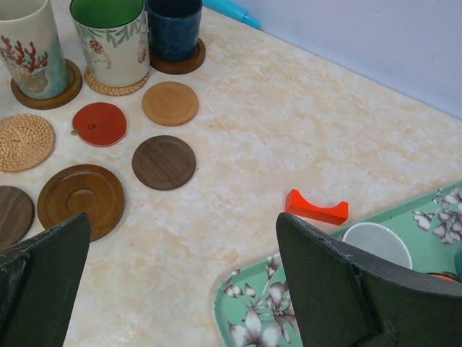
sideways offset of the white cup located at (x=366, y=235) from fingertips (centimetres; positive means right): 19.0
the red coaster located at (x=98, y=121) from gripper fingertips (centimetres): 37.1
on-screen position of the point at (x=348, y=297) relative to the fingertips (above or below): below
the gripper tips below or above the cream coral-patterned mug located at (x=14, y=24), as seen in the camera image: below
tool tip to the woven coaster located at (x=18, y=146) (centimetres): 38.5
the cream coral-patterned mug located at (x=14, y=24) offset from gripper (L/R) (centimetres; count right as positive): -20.5
